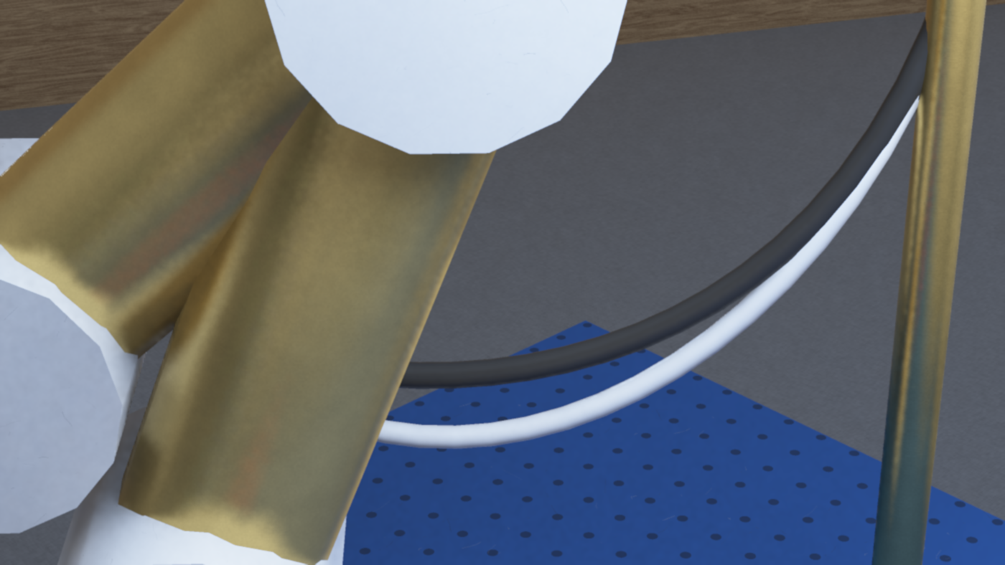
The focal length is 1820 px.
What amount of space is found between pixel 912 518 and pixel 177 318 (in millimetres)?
366

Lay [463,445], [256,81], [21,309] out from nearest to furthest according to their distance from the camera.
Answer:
[256,81] < [21,309] < [463,445]

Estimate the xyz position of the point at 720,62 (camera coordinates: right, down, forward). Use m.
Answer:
(0.458, -0.464, 3.816)

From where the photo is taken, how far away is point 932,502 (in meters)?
1.08

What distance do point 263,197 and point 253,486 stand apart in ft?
0.34

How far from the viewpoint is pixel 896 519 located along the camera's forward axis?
2.726ft

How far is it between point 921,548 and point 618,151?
2578 mm

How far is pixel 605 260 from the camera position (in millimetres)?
2984

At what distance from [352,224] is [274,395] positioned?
0.07 m

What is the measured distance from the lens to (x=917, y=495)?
0.82 m

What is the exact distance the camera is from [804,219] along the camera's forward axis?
779mm

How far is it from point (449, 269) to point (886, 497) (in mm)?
2150

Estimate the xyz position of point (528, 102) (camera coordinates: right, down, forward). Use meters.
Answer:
(0.008, -0.054, 0.547)

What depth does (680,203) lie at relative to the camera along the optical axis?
318.0 cm

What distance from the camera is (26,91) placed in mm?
3613

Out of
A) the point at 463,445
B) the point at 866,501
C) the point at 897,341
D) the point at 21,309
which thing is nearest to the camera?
the point at 21,309

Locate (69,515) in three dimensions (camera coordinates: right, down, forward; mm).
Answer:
(-558, 301, 2344)

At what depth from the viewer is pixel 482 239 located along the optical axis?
306.0 centimetres

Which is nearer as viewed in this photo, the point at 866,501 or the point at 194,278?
the point at 194,278

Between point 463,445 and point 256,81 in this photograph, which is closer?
point 256,81

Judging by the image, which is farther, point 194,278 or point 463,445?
point 463,445

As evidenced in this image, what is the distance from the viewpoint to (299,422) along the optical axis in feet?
2.02

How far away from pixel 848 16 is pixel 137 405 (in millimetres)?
2089
